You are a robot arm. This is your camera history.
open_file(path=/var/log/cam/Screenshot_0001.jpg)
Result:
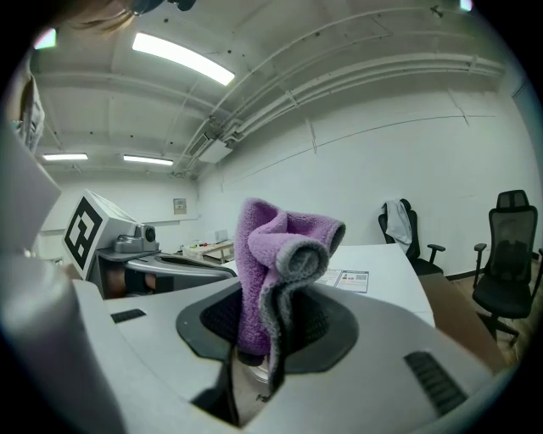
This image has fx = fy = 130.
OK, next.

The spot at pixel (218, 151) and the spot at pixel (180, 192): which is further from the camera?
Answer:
The spot at pixel (180, 192).
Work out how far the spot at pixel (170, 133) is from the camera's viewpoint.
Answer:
About 2.33 m.
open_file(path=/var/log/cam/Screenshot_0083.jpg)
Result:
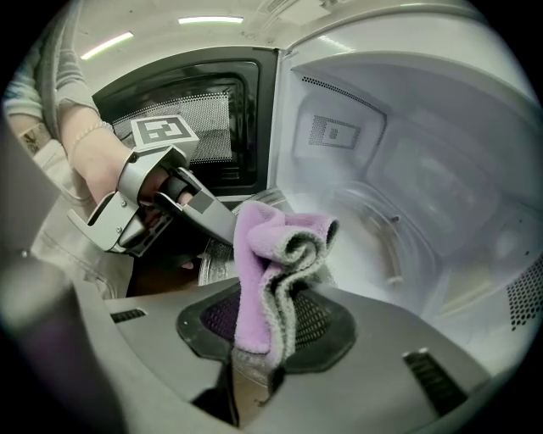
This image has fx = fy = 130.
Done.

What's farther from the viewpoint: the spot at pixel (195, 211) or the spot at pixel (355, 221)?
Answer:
The spot at pixel (355, 221).
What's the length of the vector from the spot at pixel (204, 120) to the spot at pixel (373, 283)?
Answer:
About 0.31 m.
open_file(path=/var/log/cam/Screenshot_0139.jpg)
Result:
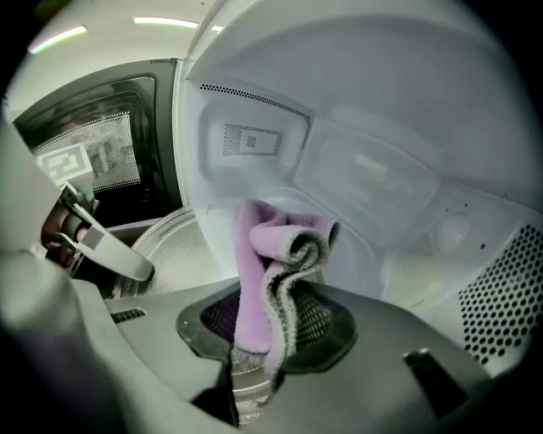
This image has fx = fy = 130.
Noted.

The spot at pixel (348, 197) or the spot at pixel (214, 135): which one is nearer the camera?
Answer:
The spot at pixel (214, 135).
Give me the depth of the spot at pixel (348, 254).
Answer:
About 0.19 m.
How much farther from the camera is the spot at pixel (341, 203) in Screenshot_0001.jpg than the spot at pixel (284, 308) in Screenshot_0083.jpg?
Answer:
1.57 m.
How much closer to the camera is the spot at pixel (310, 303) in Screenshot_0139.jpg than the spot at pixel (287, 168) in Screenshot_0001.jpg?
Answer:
2.08 m.
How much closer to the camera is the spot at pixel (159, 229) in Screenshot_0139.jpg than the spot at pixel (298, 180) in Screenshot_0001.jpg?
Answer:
1.90 m.
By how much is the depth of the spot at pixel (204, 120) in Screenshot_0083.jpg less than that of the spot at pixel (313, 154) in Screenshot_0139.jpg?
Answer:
0.13 m.
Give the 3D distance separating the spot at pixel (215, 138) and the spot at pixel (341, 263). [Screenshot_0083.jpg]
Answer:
About 0.25 m.
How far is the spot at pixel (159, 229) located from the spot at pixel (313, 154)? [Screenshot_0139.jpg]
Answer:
About 0.33 m.
